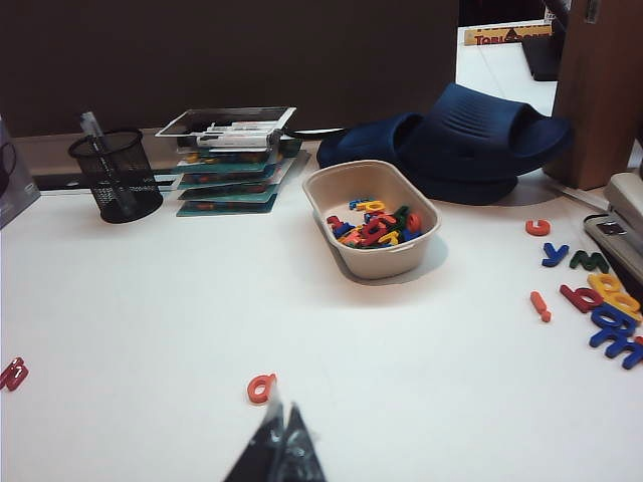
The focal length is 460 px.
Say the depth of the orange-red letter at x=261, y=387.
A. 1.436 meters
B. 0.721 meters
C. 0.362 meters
C. 0.362 meters
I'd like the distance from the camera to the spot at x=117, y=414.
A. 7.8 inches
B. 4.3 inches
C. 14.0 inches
C. 14.0 inches
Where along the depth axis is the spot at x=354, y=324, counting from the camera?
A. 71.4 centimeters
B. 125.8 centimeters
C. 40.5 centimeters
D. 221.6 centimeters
C. 40.5 centimeters
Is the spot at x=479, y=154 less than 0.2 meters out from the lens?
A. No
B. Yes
A. No
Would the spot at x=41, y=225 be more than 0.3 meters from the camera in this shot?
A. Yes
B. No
A. Yes
